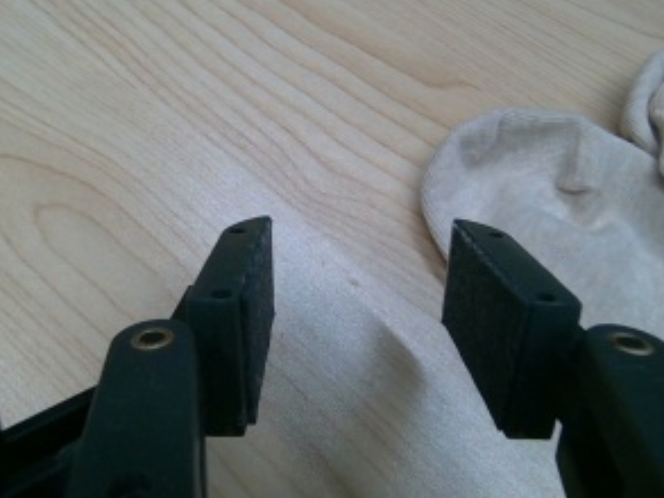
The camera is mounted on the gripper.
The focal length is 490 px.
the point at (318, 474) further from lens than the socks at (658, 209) no
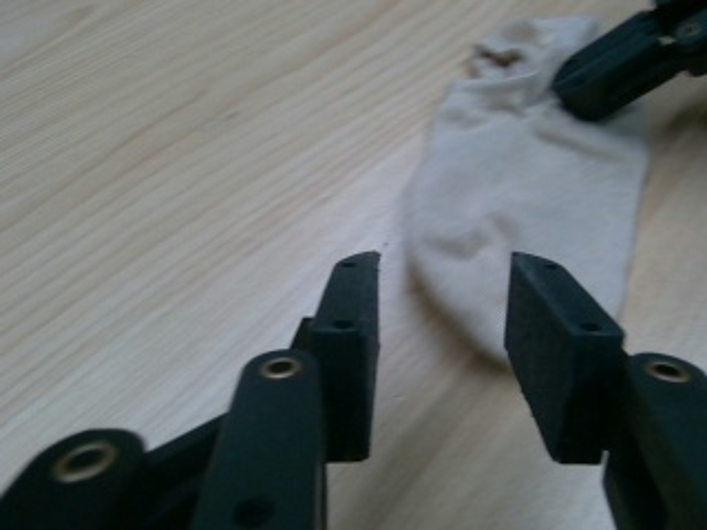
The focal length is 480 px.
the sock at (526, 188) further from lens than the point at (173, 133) no
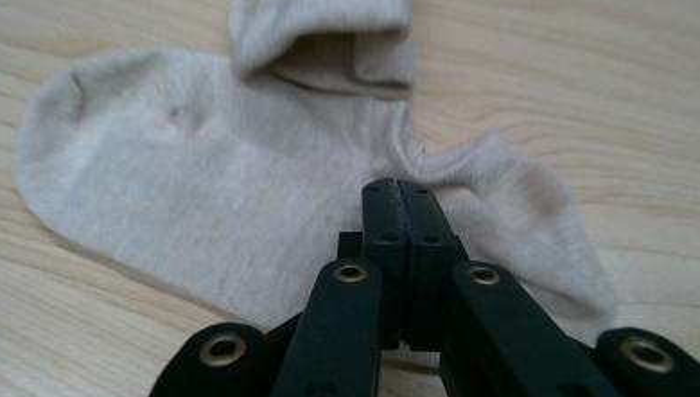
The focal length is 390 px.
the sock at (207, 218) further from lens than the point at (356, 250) yes
